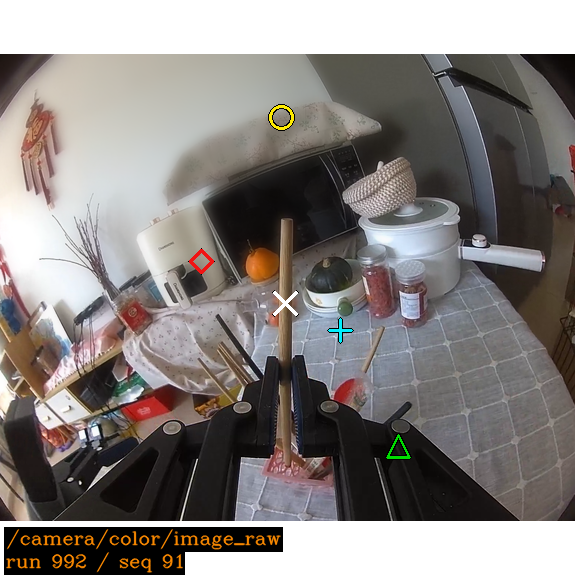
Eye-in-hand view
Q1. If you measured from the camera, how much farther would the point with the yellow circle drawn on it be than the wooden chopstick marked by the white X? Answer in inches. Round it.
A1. 13 inches

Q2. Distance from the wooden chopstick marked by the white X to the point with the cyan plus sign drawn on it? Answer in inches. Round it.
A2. 15 inches

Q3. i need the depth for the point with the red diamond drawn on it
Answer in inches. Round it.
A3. 25 inches

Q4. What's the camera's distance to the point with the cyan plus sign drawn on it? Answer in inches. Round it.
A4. 19 inches

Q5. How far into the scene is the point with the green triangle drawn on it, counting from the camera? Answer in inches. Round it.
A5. 2 inches

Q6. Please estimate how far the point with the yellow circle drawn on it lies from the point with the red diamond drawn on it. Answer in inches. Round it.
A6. 18 inches

